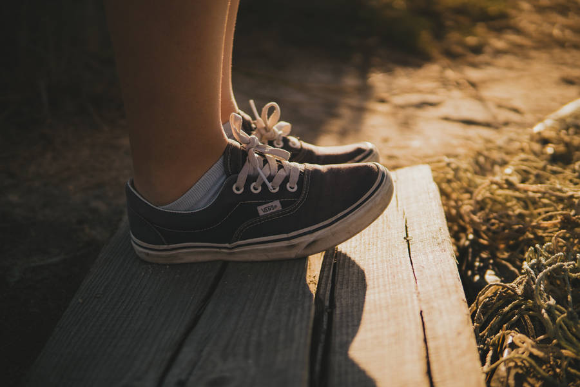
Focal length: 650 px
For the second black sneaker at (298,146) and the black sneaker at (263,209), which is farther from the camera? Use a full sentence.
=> Of the second black sneaker at (298,146) and the black sneaker at (263,209), the one sitting further away is the second black sneaker.
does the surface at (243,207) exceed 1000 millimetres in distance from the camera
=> No.
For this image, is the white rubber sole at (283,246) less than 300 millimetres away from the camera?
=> No.
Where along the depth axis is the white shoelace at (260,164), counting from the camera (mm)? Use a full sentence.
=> The estimated depth of the white shoelace at (260,164) from the camera is 632 millimetres.
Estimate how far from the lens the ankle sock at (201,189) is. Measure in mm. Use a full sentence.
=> Measured from the camera, the ankle sock at (201,189) is 626 millimetres away.
